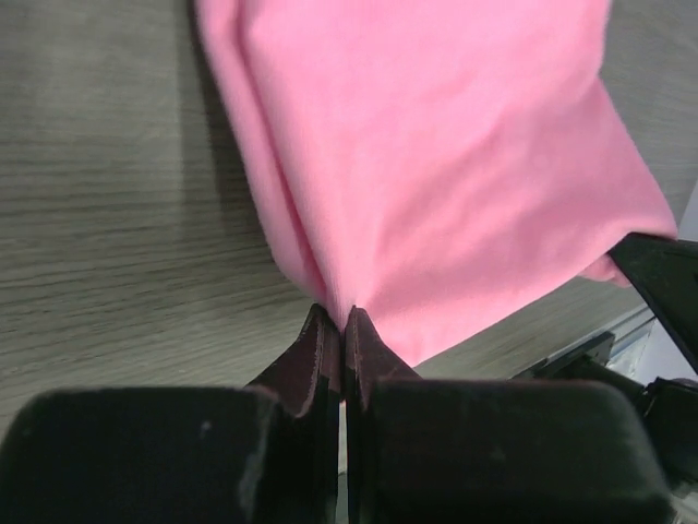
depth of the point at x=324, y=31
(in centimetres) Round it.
Close to 14cm.
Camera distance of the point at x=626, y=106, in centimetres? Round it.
The point at x=626, y=106 sits about 33cm away.
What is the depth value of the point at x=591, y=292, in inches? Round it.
Looks like 17in.
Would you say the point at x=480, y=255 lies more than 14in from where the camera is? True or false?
false
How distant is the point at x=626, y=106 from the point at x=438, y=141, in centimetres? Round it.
roughly 24cm
